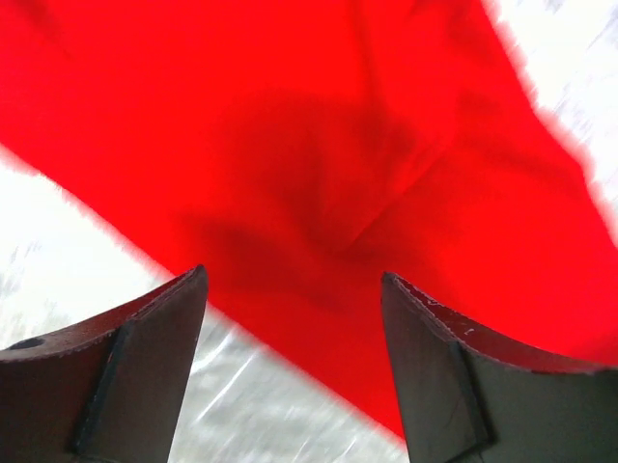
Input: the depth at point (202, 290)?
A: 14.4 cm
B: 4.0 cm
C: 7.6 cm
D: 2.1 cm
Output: A: 14.4 cm
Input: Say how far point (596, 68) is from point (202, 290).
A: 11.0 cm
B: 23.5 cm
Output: B: 23.5 cm
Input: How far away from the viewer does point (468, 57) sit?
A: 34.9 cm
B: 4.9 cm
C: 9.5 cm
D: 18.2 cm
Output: D: 18.2 cm
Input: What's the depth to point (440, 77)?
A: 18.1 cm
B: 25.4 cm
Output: A: 18.1 cm
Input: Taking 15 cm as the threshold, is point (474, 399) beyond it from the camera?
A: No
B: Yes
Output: A: No
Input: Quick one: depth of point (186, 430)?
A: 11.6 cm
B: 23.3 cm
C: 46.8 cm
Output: B: 23.3 cm
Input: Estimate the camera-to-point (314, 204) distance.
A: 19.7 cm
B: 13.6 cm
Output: A: 19.7 cm
